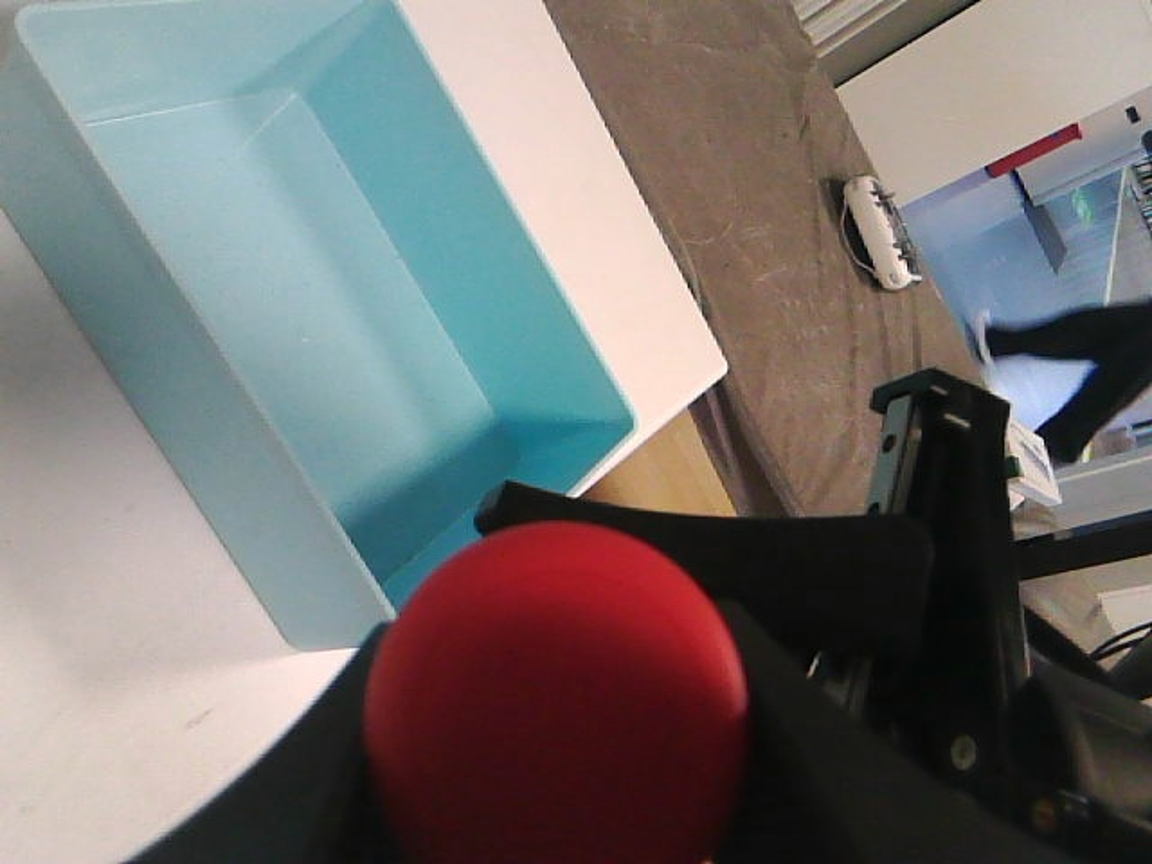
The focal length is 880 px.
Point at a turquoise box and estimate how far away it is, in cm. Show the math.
Position in the image: (249, 188)
Edge pixels: (114, 375), (473, 141)
Size in pixels = √((473 − 114)² + (375 − 141)²) = 429 px
Real size ≈ 25.1 cm
Depth = focal length × real size / size in pixels = 880 × 25.1 / 429 = 51.5 cm
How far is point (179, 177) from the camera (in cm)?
50.5
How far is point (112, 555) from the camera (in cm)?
41.7
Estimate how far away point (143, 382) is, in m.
0.43
